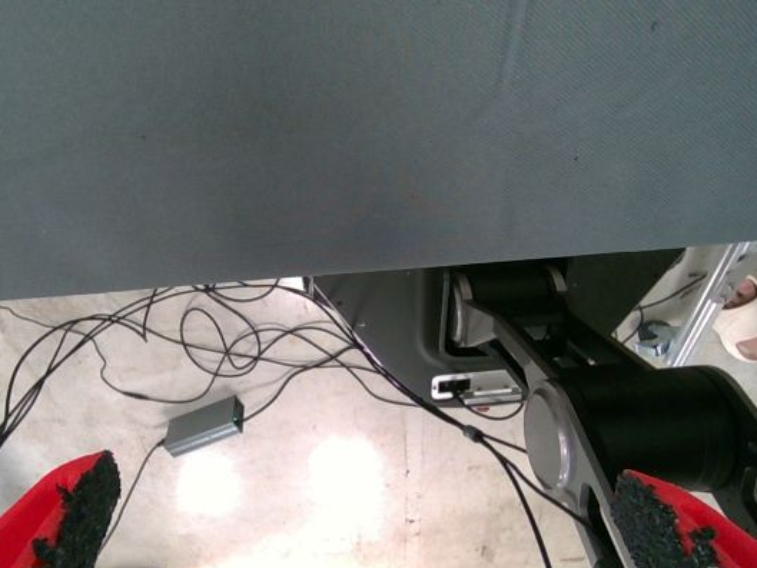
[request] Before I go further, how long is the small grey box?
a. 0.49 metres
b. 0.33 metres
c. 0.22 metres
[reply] c
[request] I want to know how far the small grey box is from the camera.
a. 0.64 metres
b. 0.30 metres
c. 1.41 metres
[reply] c
